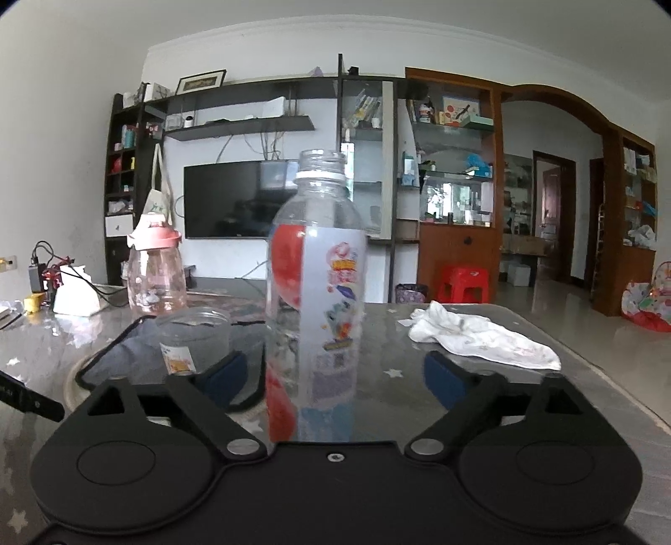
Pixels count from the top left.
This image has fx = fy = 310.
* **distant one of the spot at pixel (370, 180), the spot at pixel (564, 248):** the spot at pixel (564, 248)
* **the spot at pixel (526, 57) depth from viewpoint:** 5.7 ft
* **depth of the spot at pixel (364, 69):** 5.9 ft
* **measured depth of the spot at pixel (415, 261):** 7.0 ft
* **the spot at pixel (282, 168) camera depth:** 5.9 ft
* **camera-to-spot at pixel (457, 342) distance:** 1.0 ft
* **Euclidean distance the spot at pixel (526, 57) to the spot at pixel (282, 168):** 7.3 ft
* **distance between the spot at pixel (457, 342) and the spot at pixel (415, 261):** 6.1 ft
